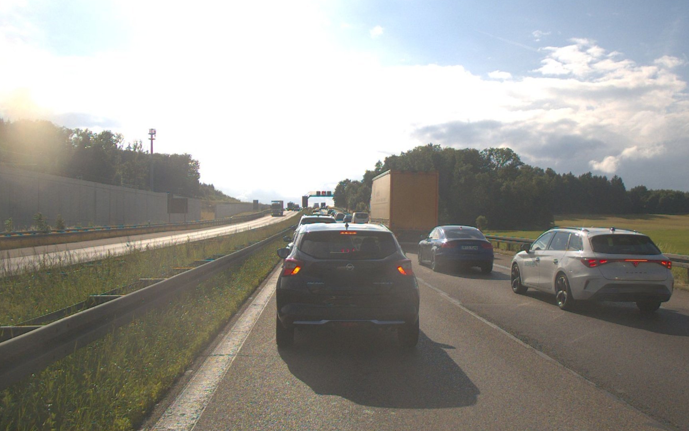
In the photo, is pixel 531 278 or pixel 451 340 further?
pixel 531 278

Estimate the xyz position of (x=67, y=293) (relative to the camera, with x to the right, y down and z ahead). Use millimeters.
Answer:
(-3314, 892, 7769)

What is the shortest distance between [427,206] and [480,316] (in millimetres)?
23622

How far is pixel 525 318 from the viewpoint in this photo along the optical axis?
33.8 feet

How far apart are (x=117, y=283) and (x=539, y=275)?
815 cm

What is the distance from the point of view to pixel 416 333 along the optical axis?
7.73 meters

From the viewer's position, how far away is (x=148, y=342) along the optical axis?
6.39m

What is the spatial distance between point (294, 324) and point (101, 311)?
2.10m

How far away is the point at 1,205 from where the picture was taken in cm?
5093

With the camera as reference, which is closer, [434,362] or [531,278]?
[434,362]

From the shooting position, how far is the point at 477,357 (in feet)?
24.0

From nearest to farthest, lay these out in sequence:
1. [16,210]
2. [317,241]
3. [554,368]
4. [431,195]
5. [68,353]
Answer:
[68,353], [554,368], [317,241], [431,195], [16,210]

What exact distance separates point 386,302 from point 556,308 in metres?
5.31

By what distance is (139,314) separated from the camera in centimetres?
657

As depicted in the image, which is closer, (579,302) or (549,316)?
(549,316)

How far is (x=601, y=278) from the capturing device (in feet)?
35.3

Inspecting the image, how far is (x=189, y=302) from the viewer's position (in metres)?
9.31

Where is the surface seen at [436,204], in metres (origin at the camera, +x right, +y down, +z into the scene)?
(4.86, -0.57, 33.85)

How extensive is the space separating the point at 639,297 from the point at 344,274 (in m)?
5.98

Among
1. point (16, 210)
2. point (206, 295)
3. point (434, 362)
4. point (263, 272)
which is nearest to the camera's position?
point (434, 362)

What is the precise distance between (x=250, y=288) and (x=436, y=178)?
22007 millimetres

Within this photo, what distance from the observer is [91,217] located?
71157 millimetres

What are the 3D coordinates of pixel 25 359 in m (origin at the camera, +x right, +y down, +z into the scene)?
(-2.15, 0.93, 4.39)
